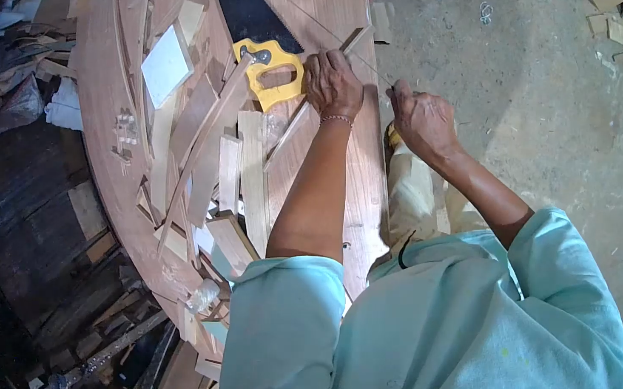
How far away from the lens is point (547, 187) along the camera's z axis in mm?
897

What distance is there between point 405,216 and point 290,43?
463 millimetres

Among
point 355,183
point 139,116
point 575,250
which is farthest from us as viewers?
point 139,116

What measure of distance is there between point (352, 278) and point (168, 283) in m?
0.845

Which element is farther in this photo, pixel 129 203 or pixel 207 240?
pixel 129 203

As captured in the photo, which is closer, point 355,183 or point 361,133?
point 361,133

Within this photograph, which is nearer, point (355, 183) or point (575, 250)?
point (575, 250)

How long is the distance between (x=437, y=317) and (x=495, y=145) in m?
1.084

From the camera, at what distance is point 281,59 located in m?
0.377

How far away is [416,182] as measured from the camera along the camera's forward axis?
2.374 feet

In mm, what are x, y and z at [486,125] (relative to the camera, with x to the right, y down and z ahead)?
(757, -306, 932)

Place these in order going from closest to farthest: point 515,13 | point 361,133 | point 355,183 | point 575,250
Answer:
point 575,250
point 361,133
point 355,183
point 515,13

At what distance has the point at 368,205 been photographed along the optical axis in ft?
1.496

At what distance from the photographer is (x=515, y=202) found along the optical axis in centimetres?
24.7

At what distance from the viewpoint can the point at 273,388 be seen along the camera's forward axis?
13.3 cm

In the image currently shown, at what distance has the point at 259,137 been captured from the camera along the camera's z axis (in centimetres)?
45.7

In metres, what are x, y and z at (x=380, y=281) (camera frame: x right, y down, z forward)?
(0.076, 0.101, 0.282)

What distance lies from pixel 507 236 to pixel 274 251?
0.909 feet

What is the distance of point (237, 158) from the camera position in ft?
1.563

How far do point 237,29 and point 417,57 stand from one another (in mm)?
826

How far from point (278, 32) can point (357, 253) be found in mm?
438

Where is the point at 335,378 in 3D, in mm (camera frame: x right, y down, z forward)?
(12, 144, 168)

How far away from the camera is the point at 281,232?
0.238m
